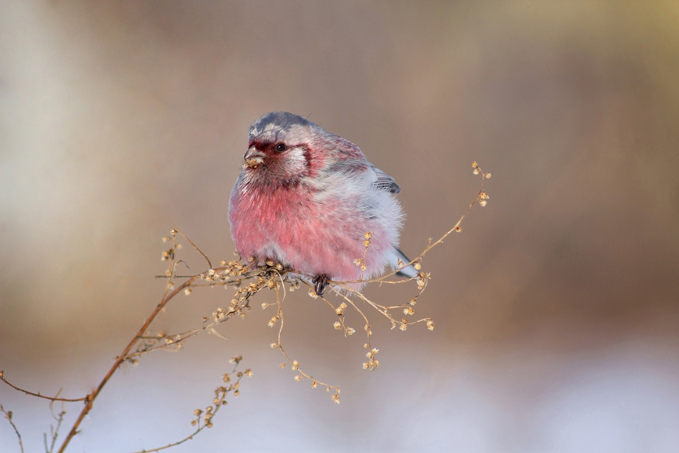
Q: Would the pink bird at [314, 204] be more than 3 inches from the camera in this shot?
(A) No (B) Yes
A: (B)
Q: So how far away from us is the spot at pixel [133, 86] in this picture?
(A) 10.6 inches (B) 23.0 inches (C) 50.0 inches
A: (A)
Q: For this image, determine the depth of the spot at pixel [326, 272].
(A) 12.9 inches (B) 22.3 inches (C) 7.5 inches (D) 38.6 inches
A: (C)
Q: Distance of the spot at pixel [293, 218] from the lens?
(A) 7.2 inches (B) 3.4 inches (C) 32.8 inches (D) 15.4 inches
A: (A)
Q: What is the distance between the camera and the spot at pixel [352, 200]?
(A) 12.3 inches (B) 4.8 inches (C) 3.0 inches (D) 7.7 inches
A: (D)
